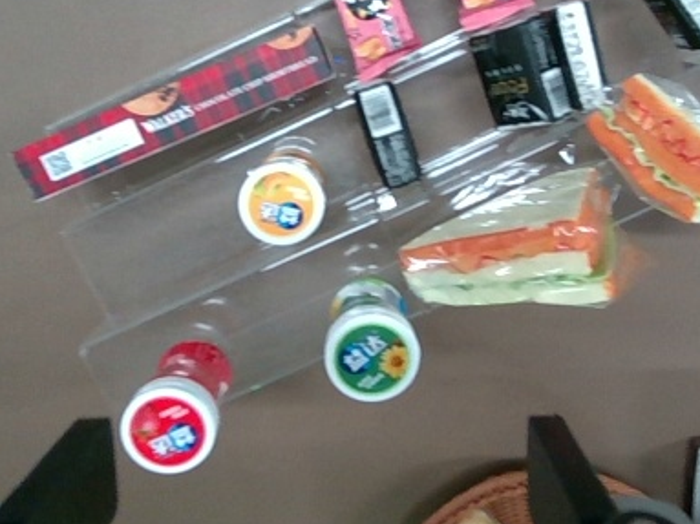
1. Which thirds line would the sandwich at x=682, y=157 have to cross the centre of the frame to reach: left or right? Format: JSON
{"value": "left"}
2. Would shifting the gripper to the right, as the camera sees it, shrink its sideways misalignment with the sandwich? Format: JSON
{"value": "yes"}
